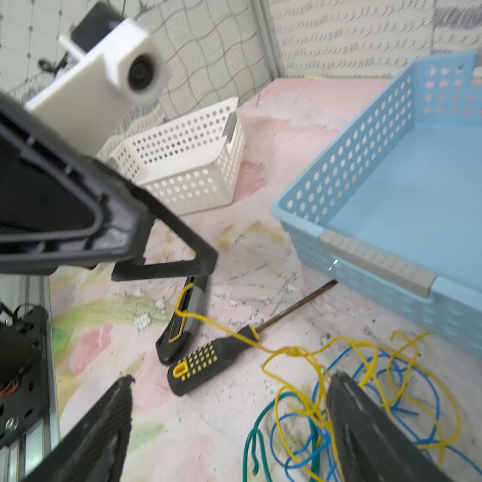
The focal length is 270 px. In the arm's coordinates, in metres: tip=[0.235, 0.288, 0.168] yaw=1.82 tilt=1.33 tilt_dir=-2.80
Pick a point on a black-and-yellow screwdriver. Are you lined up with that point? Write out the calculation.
Black-and-yellow screwdriver: at (201, 364)
Where the gripper would land if lowered straight down: (306, 478)
Gap right in the picture: about -0.079 m
Gap up in the picture: about 0.077 m
Picture right, in the arm's axes = (cos(yaw), sin(yaw)) = (cos(1.82), sin(1.82)) = (-0.247, 0.969)
Picture up, in the arm's axes = (-sin(yaw), cos(yaw)) = (-0.969, -0.247)
Move = gap right * picture right + gap up * picture up = -0.079 * (-0.247, 0.969) + 0.077 * (-0.969, -0.247) = (-0.055, -0.096) m
New position = tip + move = (0.235, 0.288) + (-0.055, -0.096) = (0.180, 0.192) m
Length of the move = sqrt((-0.055)^2 + (-0.096)^2) = 0.111 m
Lined up (within 0.02 m)? 0.111 >= 0.02, so no
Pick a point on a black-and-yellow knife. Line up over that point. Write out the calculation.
Black-and-yellow knife: at (180, 329)
Where the gripper would land if lowered straight down: (306, 478)
Gap right in the picture: about -0.106 m
Gap up in the picture: about 0.117 m
Picture right, in the arm's axes = (cos(yaw), sin(yaw)) = (cos(1.82), sin(1.82)) = (-0.247, 0.969)
Picture up, in the arm's axes = (-sin(yaw), cos(yaw)) = (-0.969, -0.247)
Move = gap right * picture right + gap up * picture up = -0.106 * (-0.247, 0.969) + 0.117 * (-0.969, -0.247) = (-0.087, -0.132) m
New position = tip + move = (0.235, 0.288) + (-0.087, -0.132) = (0.148, 0.156) m
Length of the move = sqrt((-0.087)^2 + (-0.132)^2) = 0.158 m
Already lined up (within 0.02 m)? 0.158 >= 0.02, so no
